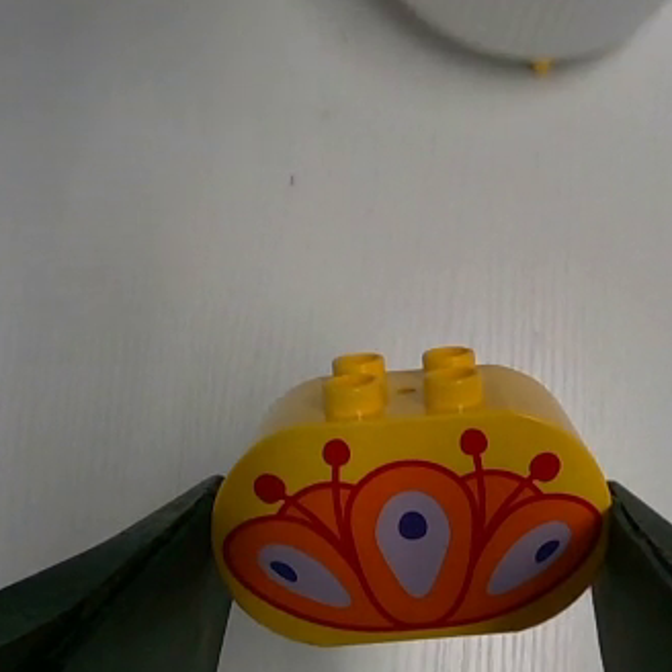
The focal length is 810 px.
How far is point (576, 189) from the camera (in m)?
0.34
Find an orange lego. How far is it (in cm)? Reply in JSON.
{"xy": [404, 505], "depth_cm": 12.2}
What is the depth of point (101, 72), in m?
0.31
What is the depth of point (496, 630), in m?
0.13
